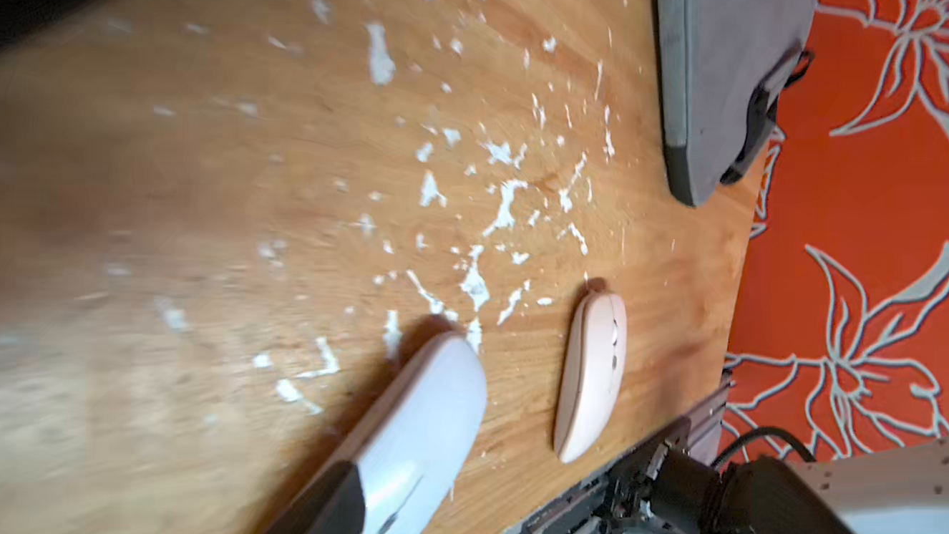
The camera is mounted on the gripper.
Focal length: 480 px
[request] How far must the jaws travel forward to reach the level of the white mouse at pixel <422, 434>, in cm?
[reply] ~7.3 cm
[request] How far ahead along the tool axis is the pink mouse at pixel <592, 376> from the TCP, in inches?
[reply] ~6.7 in
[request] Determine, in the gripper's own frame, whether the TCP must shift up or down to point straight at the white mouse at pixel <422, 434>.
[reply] down
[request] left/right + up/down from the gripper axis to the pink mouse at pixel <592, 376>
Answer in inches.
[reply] right by 1.1 in, down by 5.5 in
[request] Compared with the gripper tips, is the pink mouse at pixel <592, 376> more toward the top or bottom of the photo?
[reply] top
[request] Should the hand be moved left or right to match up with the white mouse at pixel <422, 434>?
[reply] left
